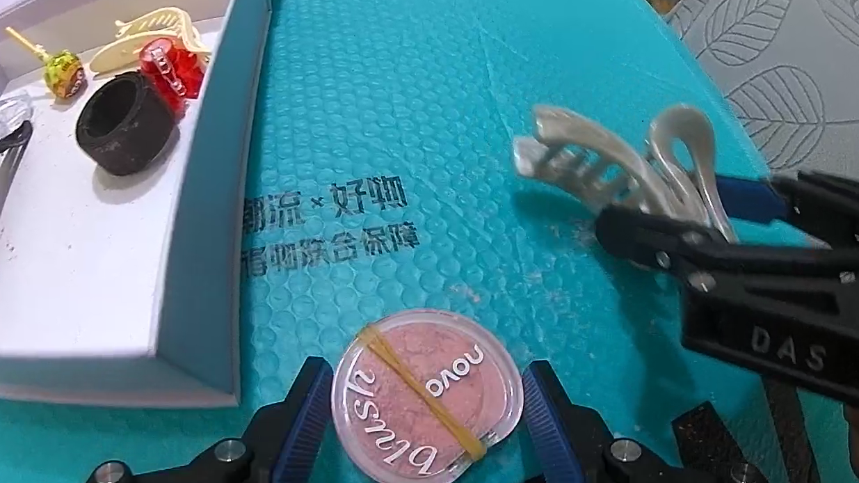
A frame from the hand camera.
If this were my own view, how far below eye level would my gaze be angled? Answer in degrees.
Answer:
61
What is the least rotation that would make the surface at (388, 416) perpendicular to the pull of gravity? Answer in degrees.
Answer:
4
